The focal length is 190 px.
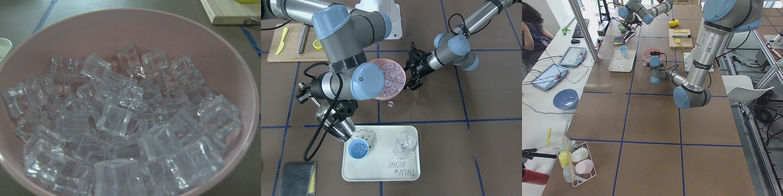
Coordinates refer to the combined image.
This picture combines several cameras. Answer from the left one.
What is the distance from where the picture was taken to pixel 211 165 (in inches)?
4.05

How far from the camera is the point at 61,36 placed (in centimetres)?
20.0

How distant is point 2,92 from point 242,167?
239 millimetres

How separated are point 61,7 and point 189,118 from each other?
1.343 feet

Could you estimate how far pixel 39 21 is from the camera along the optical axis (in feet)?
1.276

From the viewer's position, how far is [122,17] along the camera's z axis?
8.45 inches

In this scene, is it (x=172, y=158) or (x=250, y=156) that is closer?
(x=172, y=158)

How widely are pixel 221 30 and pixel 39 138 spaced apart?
363 millimetres

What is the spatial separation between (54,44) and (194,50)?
14.9 centimetres

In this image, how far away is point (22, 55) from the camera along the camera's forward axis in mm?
173

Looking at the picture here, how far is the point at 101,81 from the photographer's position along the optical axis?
20.0 cm

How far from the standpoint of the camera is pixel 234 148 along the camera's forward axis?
0.121 m

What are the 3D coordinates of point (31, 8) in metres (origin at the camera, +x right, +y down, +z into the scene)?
(-0.224, -0.204, 0.425)

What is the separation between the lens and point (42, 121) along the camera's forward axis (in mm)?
165

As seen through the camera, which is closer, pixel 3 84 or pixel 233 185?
pixel 3 84

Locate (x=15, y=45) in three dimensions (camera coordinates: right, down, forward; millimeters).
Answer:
(-207, -96, 339)

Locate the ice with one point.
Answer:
[122, 123]
